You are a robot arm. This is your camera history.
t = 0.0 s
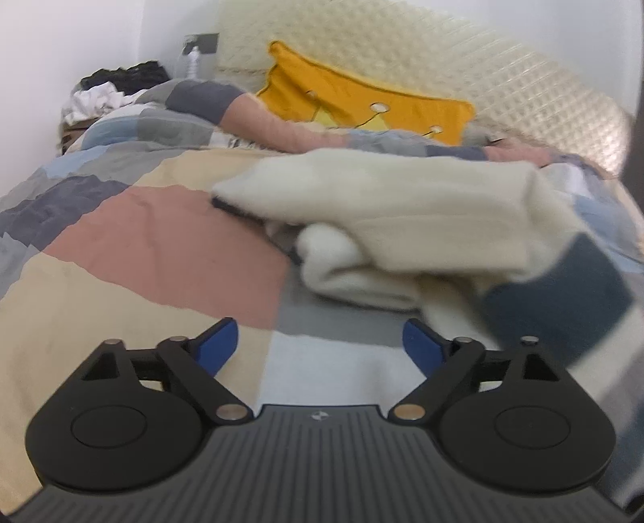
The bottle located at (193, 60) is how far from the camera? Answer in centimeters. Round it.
93
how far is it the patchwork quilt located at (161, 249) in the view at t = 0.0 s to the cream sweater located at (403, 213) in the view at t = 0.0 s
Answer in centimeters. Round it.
21
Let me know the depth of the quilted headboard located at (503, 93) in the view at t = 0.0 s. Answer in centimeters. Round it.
82
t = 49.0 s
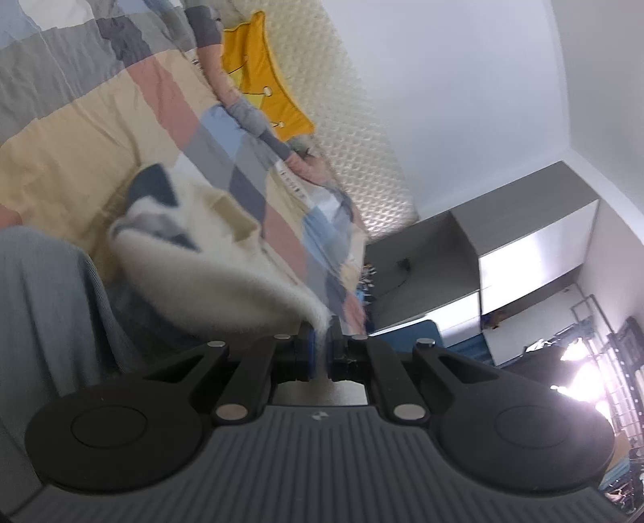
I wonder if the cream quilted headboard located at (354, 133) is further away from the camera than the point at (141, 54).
yes
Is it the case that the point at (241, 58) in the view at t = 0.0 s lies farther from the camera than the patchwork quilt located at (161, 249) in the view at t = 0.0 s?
yes
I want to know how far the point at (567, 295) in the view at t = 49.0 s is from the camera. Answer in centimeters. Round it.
214
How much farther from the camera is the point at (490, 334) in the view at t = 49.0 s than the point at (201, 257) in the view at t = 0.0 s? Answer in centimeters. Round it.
205
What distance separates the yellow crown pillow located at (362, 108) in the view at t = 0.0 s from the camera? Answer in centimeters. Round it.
74
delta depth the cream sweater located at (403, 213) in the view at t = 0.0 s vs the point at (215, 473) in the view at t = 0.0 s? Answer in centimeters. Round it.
17
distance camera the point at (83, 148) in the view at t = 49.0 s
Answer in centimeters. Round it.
32
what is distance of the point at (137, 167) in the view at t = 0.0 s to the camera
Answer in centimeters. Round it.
39
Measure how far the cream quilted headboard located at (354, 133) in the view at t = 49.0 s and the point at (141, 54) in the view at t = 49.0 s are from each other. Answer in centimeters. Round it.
119
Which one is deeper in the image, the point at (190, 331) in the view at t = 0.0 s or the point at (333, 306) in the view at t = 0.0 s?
point at (333, 306) in the view at t = 0.0 s
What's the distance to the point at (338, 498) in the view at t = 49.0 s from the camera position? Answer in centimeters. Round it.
4
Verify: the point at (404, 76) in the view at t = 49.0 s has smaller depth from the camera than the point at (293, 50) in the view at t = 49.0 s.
no
